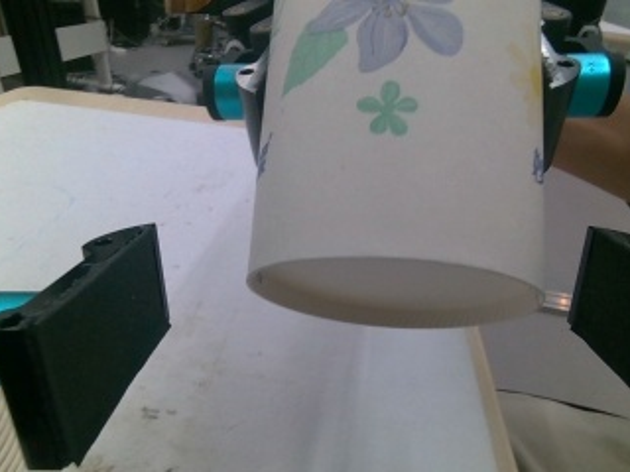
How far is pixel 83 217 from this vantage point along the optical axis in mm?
335

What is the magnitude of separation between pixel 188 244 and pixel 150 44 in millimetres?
3883

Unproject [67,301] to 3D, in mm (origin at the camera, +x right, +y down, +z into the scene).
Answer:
(-36, 10, 64)

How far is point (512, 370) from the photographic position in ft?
3.41

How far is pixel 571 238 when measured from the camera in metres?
1.53

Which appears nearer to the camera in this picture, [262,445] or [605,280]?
[605,280]

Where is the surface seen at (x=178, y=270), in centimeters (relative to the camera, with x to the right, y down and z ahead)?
(-9.2, 2.3, 29.1)

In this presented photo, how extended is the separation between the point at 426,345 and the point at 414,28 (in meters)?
0.20

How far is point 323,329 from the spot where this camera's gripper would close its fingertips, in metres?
0.15

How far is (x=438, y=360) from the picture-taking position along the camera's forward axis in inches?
9.58

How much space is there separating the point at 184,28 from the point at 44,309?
4.47 meters

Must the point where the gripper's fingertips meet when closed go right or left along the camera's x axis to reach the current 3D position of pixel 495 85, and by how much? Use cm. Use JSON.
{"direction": "right", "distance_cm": 2.3}

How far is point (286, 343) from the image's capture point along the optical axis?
0.25m

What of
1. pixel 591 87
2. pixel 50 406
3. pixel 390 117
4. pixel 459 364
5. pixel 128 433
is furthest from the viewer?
pixel 459 364

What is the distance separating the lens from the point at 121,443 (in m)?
0.19

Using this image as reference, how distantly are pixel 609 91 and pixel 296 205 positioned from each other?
0.09m

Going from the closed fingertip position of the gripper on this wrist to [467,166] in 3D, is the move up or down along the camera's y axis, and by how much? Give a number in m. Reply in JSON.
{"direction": "up", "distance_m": 0.021}

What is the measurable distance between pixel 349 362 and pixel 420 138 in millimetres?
181

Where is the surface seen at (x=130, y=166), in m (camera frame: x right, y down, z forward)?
(-0.176, -0.067, 0.414)

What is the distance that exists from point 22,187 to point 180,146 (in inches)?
5.98

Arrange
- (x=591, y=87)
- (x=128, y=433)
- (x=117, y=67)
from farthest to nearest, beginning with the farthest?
(x=117, y=67) > (x=128, y=433) > (x=591, y=87)

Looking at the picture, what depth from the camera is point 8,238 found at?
30.4 centimetres

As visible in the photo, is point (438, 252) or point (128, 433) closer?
point (438, 252)

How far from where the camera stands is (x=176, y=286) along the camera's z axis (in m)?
0.28

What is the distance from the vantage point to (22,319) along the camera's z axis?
60mm

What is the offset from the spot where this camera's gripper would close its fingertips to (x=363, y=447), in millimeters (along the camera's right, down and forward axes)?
(9, 91, 83)

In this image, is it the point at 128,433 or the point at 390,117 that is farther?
the point at 128,433
